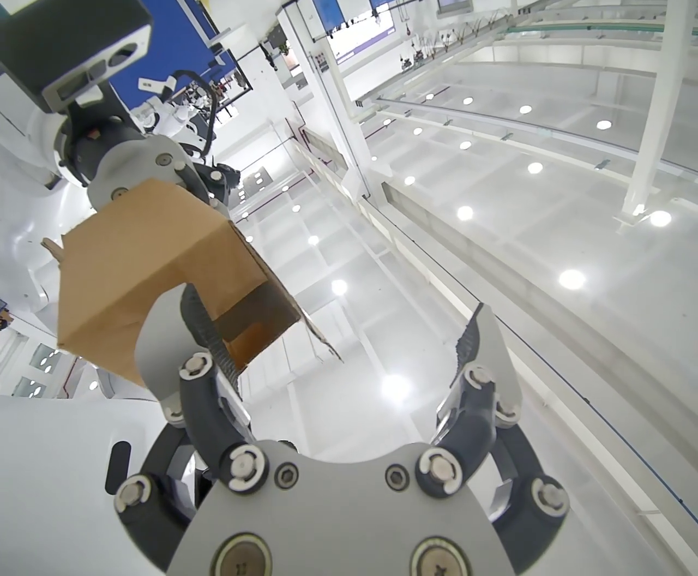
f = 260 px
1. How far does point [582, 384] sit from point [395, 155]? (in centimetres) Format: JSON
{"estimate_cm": 585.7}
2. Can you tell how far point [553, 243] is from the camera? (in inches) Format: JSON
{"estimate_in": 139.3}
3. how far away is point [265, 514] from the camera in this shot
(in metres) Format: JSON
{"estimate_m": 0.051}
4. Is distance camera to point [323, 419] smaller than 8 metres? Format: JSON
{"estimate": true}
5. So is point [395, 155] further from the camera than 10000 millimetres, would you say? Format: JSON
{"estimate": false}
